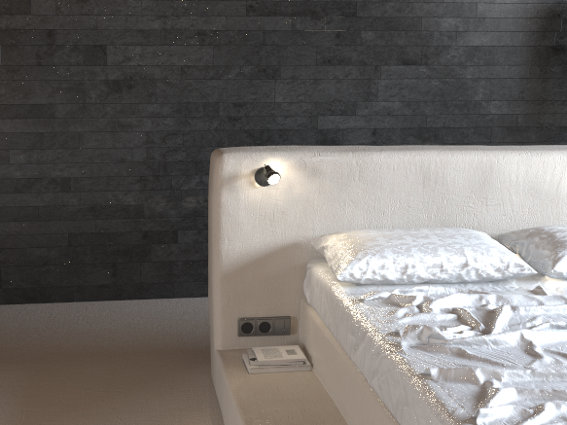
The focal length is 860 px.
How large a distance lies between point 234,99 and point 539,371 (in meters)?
3.00

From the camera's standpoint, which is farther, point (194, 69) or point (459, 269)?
point (194, 69)

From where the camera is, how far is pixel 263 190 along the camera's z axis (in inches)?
151

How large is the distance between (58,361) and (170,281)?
1184 millimetres

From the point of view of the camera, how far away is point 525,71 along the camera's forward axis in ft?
18.3

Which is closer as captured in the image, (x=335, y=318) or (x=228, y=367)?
(x=335, y=318)

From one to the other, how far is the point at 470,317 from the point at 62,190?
2812mm

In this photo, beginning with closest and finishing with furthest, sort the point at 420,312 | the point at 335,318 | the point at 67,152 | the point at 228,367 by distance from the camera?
the point at 420,312, the point at 335,318, the point at 228,367, the point at 67,152

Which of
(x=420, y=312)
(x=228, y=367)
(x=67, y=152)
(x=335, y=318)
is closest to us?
(x=420, y=312)

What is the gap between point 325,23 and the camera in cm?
523

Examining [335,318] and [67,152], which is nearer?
[335,318]

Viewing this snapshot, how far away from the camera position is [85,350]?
4437 mm

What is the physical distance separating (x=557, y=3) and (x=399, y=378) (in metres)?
3.61

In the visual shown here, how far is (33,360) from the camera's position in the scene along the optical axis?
4278 millimetres

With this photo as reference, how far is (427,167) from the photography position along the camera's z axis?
13.0 ft

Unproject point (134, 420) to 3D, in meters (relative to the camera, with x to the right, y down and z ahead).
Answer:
(-0.64, 0.89, 3.66)

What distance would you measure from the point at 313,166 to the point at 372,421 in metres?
1.31

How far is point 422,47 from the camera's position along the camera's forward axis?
17.7 feet

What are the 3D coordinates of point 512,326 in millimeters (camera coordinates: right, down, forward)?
(792, 397, 3099)

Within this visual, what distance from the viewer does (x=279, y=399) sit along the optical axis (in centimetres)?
344

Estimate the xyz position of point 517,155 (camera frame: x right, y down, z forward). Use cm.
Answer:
(107, -26, 406)

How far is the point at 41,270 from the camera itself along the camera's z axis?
5.13m

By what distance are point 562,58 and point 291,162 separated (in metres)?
2.58
